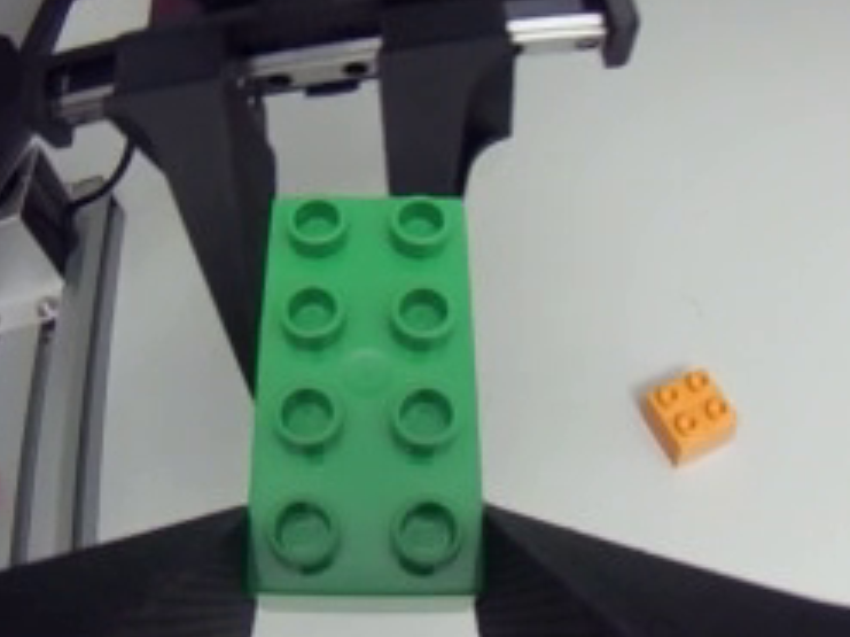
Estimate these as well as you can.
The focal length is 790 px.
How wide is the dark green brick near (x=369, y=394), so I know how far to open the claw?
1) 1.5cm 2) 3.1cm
2
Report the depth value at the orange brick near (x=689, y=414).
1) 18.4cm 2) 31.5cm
2
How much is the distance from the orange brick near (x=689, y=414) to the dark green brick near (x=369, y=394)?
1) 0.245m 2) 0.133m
1
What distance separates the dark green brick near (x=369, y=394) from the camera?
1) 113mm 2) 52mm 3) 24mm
1
